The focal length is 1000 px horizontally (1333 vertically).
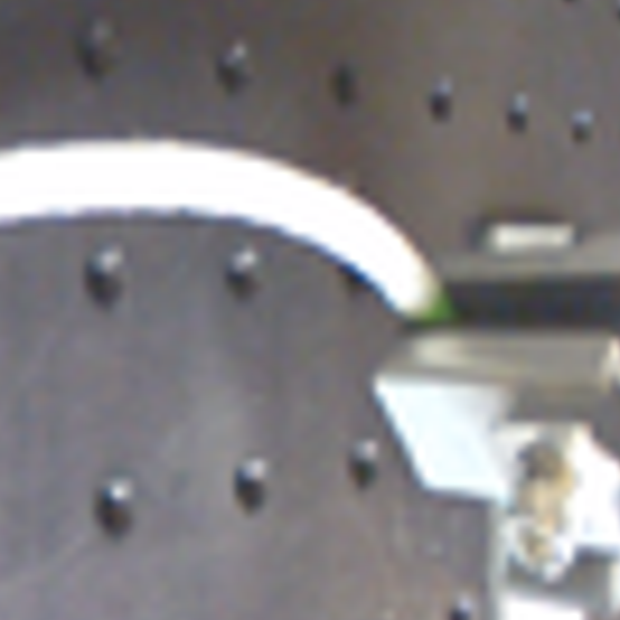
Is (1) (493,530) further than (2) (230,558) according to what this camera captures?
Yes

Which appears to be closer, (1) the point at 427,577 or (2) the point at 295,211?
(2) the point at 295,211

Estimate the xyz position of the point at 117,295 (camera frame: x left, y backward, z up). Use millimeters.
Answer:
(27, -139, 2)

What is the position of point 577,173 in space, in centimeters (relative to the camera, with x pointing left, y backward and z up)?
(-5.9, -21.6, 2.3)

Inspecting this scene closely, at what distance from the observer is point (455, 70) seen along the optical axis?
7.49 inches

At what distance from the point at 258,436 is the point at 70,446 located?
1.28 inches

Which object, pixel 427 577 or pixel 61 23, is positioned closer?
pixel 61 23

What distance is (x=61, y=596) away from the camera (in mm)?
130

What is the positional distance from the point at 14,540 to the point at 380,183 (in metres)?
0.081

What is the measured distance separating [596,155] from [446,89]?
52 mm

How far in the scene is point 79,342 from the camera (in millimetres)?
134

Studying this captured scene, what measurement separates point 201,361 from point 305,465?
0.078 ft

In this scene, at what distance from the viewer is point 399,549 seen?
0.174m

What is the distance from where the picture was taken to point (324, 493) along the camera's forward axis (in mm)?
162

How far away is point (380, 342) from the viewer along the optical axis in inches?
6.80

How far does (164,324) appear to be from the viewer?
0.144 metres

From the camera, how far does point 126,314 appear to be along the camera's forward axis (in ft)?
0.457
